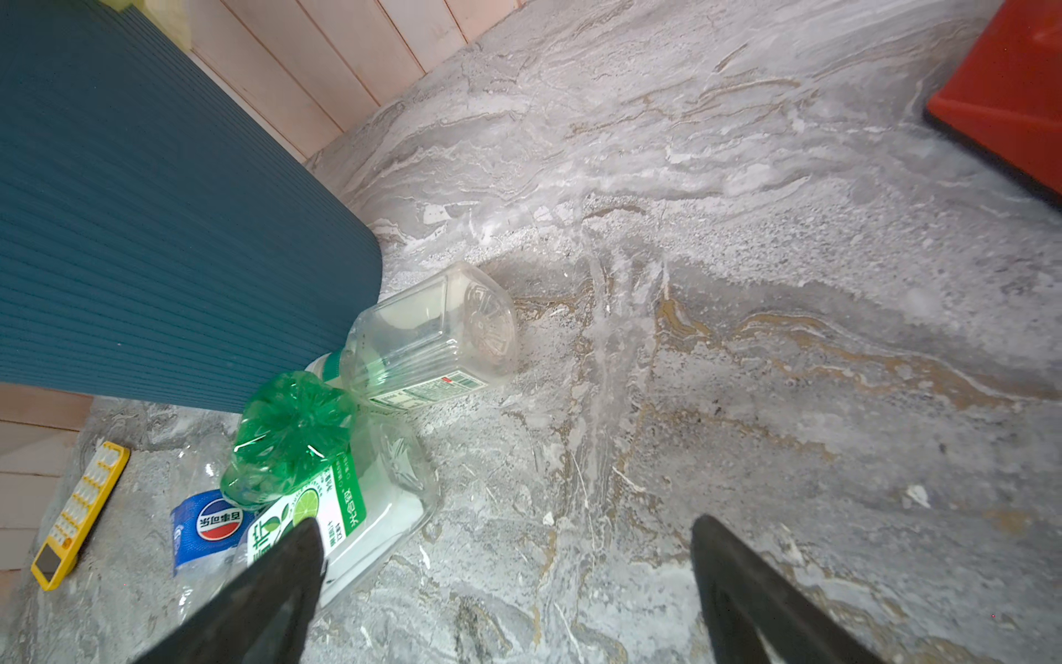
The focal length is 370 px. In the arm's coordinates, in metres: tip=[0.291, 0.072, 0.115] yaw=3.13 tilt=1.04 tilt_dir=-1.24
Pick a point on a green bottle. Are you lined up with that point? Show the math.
Green bottle: at (293, 443)
Spot straight below the gripper: (610, 534)
Gap right in the image ≈ -0.132 m
Gap up in the image ≈ 0.039 m
Image right, in the arm's axes = (cos(yaw), sin(yaw)) = (cos(3.13), sin(3.13)) = (-1.000, 0.012)
Image up, in the arm's axes = (-sin(yaw), cos(yaw)) = (-0.012, -1.000)
Move = gap right · image right + gap up · image up = -0.132 · (-1.000, 0.012) + 0.039 · (-0.012, -1.000) = (0.132, -0.041) m
Target = tip + move = (0.291, 0.072) + (0.132, -0.041) = (0.423, 0.031) m
Length of the move = √(0.132² + (-0.041)²) = 0.138 m
Lined up (within 0.02 m)? 0.138 ≥ 0.02, so no
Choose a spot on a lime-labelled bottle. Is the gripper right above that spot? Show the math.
Lime-labelled bottle: at (344, 505)
Spot straight below the gripper: (610, 534)
Gap right in the image ≈ -0.130 m
Gap up in the image ≈ 0.014 m
Image right, in the arm's axes = (cos(yaw), sin(yaw)) = (cos(3.13), sin(3.13)) = (-1.000, 0.012)
Image up, in the arm's axes = (-sin(yaw), cos(yaw)) = (-0.012, -1.000)
Move = gap right · image right + gap up · image up = -0.130 · (-1.000, 0.012) + 0.014 · (-0.012, -1.000) = (0.130, -0.016) m
Target = tip + move = (0.291, 0.072) + (0.130, -0.016) = (0.421, 0.056) m
Length of the move = √(0.130² + (-0.016)²) = 0.131 m
Lined up (within 0.02 m)? 0.131 ≥ 0.02, so no
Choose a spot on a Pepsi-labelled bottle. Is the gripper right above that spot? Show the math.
Pepsi-labelled bottle: at (212, 529)
Spot straight below the gripper: (610, 534)
Gap right in the image ≈ -0.266 m
Gap up in the image ≈ 0.005 m
Image right, in the arm's axes = (cos(yaw), sin(yaw)) = (cos(3.13), sin(3.13)) = (-1.000, 0.012)
Image up, in the arm's axes = (-sin(yaw), cos(yaw)) = (-0.012, -1.000)
Move = gap right · image right + gap up · image up = -0.266 · (-1.000, 0.012) + 0.005 · (-0.012, -1.000) = (0.266, -0.008) m
Target = tip + move = (0.291, 0.072) + (0.266, -0.008) = (0.557, 0.064) m
Length of the move = √(0.266² + (-0.008)²) = 0.266 m
Lined up (within 0.02 m)? 0.266 ≥ 0.02, so no
